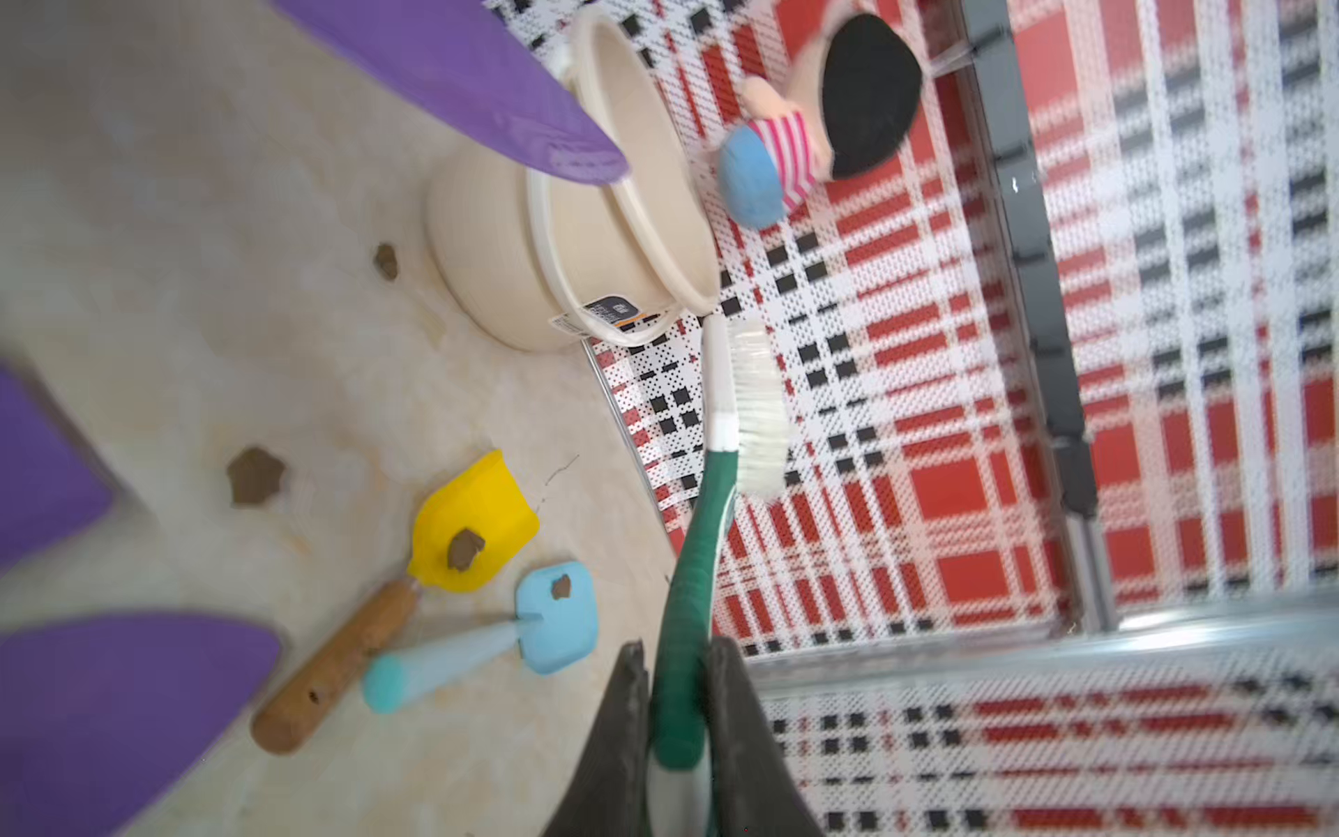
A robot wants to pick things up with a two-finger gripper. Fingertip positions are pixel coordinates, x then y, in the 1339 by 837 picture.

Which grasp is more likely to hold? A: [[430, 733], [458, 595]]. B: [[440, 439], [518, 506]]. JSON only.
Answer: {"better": "A", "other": "slips"}

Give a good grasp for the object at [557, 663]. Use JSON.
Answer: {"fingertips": [[399, 522], [494, 582]]}

